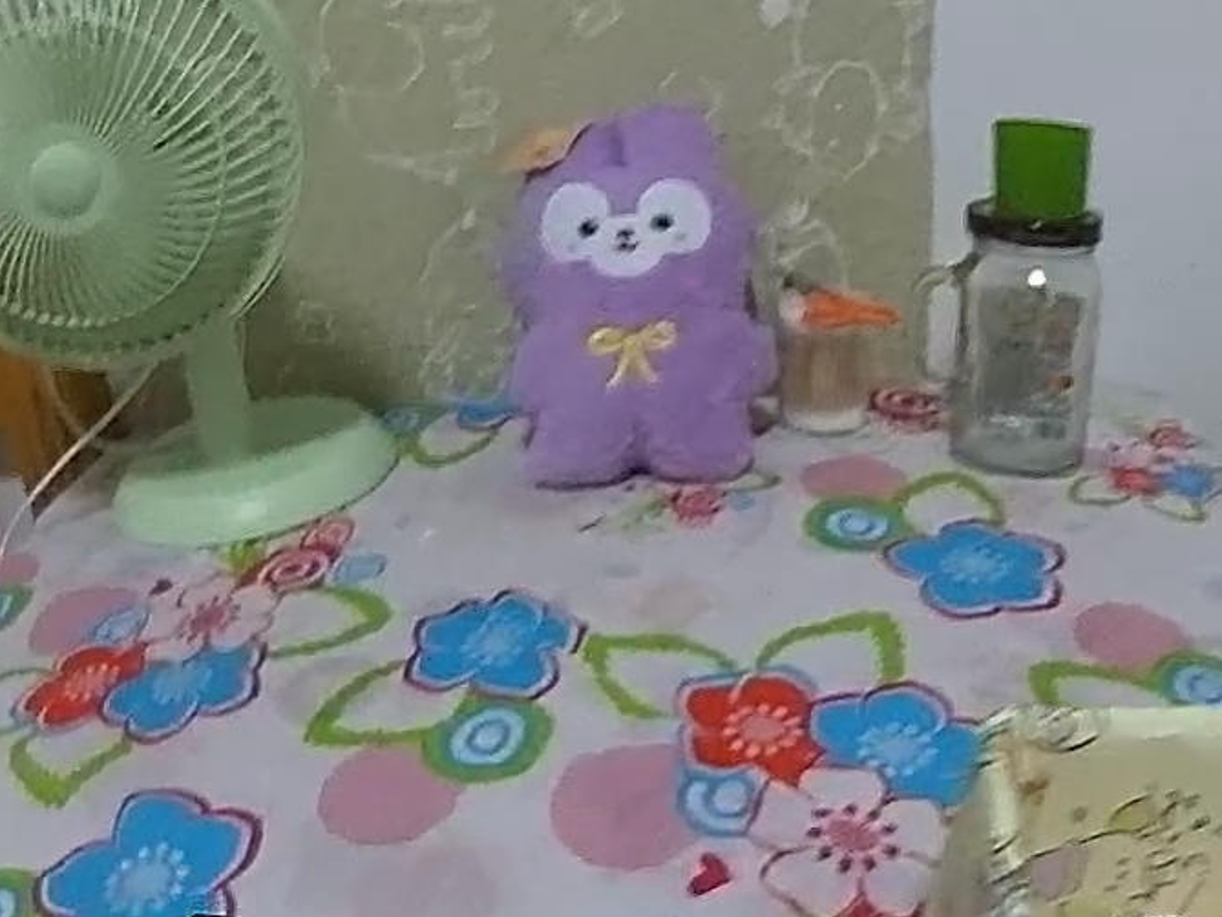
**Question:** Taking horizontal pixel position as a number rising toward the right, does the fluffy purple plush toy score lower than the mint-green plastic fan?
(A) yes
(B) no
**Answer:** (B) no

**Question:** If the image were rotated 180 degrees, which side of the fluffy purple plush toy would the mint-green plastic fan be on, right or left?
(A) left
(B) right
**Answer:** (B) right

**Question:** Suppose the gripper picks items starting from the bottom of the frame and working up. Which of the mint-green plastic fan or the fluffy purple plush toy does it pick first?
(A) the fluffy purple plush toy
(B) the mint-green plastic fan
**Answer:** (A) the fluffy purple plush toy

**Question:** Suppose a robot must pull the box located at column 1106, row 819, not push it, so it lines up with the image centre. Which side of the box located at column 1106, row 819 should the gripper hold, right or left?
(A) right
(B) left
**Answer:** (B) left

